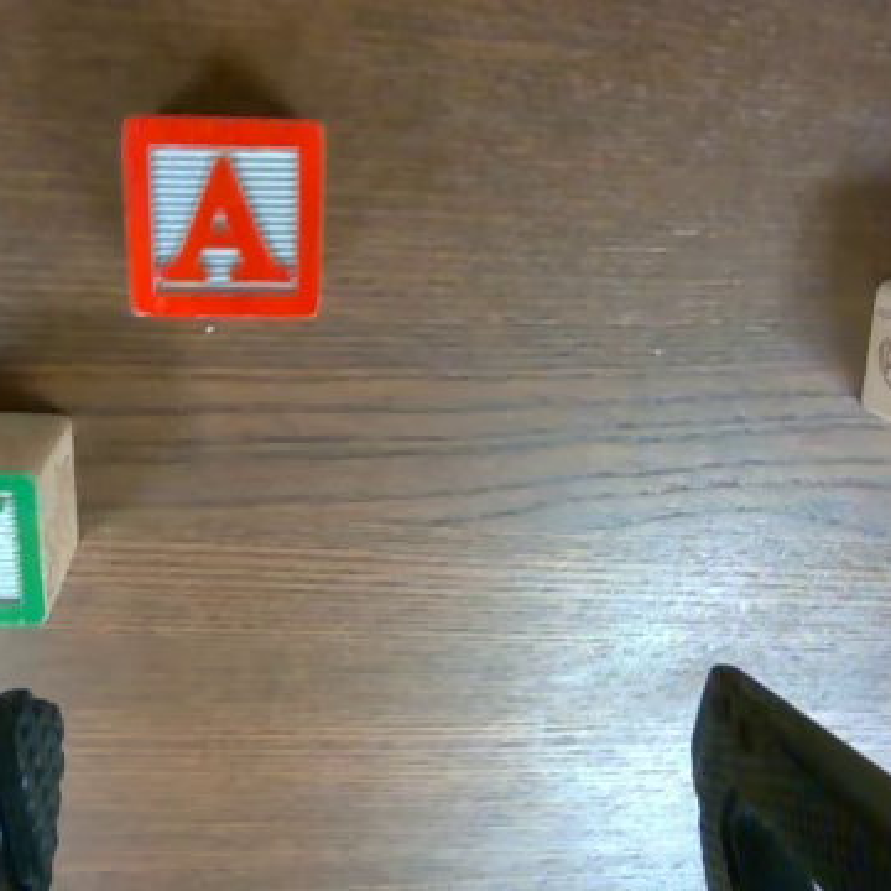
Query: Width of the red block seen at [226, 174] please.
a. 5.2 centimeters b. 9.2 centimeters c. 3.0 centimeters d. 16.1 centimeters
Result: c.
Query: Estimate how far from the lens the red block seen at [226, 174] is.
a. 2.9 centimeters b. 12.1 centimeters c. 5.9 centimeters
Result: b.
